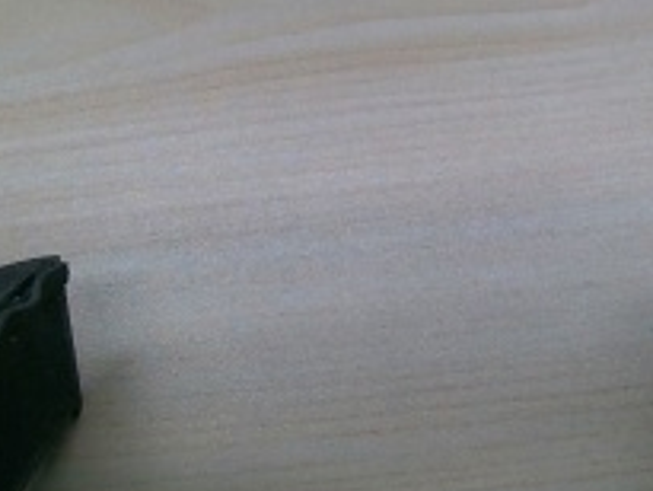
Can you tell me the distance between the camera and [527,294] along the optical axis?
10.4 cm

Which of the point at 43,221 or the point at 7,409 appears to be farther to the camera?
the point at 43,221

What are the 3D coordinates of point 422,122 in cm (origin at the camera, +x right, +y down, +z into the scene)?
(1.7, -2.1, 11.9)

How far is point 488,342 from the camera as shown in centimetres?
10.1

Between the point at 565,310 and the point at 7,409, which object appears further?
the point at 565,310

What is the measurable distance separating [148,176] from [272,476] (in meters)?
0.053

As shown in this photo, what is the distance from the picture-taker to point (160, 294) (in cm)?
10.6

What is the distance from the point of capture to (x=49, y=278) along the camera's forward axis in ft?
0.264

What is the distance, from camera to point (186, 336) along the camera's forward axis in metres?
0.103

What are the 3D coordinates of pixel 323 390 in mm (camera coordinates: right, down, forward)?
(0, 21, 99)

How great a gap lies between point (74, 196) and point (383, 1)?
67mm

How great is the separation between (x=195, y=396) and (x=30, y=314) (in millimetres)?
30

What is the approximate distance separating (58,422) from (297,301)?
3.7 centimetres

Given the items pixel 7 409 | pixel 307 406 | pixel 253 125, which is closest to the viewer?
pixel 7 409

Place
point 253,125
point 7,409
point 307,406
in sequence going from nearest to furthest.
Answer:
point 7,409 → point 307,406 → point 253,125

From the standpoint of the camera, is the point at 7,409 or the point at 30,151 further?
the point at 30,151

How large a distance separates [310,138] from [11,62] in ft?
0.188

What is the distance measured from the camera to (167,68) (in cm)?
12.5

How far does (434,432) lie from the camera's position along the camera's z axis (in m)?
0.096

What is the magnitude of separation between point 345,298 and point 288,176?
0.023m

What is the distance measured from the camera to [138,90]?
12.3cm

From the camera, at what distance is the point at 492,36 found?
12.7 centimetres

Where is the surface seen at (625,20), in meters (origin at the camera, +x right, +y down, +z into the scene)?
(0.056, -0.042, 0.128)
